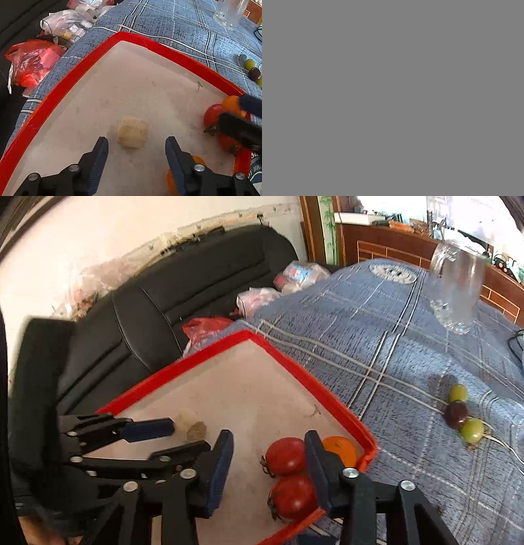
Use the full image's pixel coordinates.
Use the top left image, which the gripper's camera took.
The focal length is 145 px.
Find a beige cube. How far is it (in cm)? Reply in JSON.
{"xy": [132, 129], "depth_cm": 12.4}
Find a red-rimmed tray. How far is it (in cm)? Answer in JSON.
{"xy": [54, 99], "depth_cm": 12.2}
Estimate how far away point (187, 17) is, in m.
0.300
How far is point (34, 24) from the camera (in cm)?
57.0
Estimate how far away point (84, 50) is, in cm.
17.9
